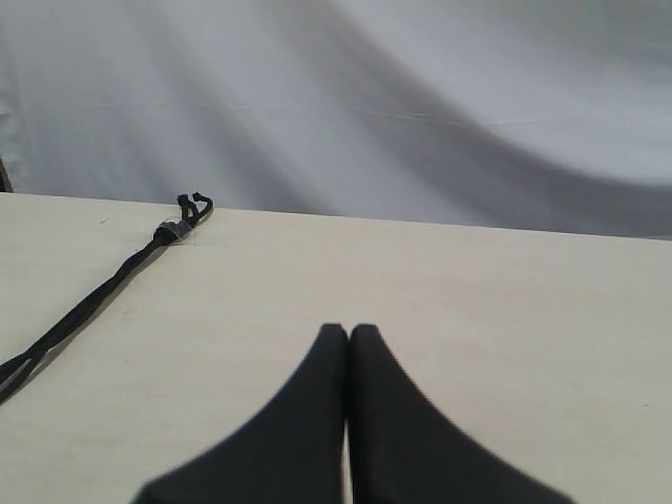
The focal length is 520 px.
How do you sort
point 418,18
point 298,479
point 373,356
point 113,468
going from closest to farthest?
1. point 298,479
2. point 373,356
3. point 113,468
4. point 418,18

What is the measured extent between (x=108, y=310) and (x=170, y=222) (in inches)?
6.79

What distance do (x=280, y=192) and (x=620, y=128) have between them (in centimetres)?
61.2

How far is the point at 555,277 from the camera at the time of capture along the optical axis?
23.25 inches

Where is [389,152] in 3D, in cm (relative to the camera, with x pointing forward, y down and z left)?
(96.1, -14.8, -10.0)

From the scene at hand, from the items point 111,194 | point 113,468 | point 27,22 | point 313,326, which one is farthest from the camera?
point 111,194

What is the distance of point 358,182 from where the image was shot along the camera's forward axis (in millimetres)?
996

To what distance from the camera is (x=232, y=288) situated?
0.561 metres

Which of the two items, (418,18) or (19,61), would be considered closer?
(418,18)

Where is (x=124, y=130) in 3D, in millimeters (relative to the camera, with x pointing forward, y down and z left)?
(1005, -196, 406)

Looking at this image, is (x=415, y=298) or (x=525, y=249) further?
(x=525, y=249)

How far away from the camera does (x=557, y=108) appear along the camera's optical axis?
2.884 ft

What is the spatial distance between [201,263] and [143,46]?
507mm

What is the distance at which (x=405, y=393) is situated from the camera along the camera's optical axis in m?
0.087

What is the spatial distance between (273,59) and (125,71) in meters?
0.277

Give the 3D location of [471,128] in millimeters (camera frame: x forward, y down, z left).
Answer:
(918, -183, -242)

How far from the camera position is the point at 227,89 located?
0.938 m

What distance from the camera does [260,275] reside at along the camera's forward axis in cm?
58.5

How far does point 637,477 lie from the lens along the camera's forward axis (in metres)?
0.345

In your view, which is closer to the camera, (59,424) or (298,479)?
(298,479)

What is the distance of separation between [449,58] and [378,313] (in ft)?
1.727

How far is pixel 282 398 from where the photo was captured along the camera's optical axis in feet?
0.274

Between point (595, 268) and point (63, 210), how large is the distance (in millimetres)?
718
